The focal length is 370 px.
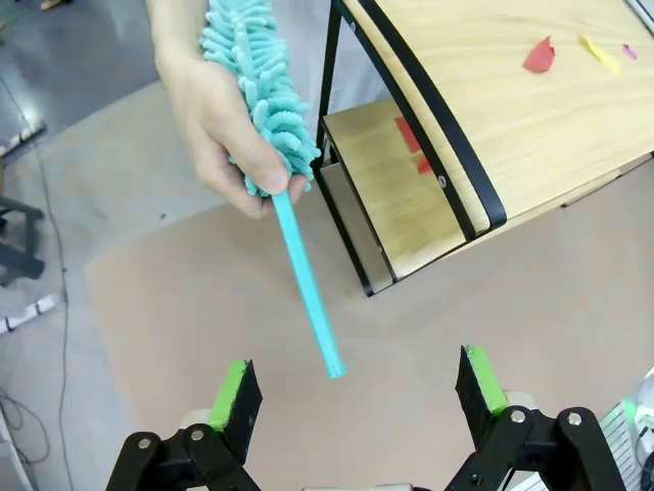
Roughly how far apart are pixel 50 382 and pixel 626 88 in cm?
194.9

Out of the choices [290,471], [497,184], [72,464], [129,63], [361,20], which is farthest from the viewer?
[129,63]

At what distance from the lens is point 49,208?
1.420 metres

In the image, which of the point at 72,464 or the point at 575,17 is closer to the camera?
the point at 575,17

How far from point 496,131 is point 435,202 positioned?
186mm

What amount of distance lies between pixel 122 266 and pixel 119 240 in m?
1.087

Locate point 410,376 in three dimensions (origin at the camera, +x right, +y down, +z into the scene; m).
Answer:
(0.113, 0.179, 0.507)

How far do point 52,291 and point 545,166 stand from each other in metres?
1.808

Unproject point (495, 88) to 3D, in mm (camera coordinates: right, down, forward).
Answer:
(109, -109, 214)

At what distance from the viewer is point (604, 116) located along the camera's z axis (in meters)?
0.222

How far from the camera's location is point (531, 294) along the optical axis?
548 mm

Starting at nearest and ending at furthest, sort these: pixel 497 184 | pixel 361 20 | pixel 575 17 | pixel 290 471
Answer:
pixel 497 184 < pixel 361 20 < pixel 575 17 < pixel 290 471

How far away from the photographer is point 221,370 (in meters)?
0.489

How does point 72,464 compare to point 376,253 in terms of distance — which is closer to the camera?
point 376,253

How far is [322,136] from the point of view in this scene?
0.455 m

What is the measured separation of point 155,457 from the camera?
0.085 metres

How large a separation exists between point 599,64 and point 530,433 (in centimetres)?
32.0

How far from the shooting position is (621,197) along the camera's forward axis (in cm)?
60.9

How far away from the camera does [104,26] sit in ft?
5.392

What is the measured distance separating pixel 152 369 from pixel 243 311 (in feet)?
0.540

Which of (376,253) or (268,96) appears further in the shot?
(376,253)

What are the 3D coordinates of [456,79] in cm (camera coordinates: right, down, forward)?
(8.0, -11.1, 21.2)

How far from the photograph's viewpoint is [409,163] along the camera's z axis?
39.8 centimetres
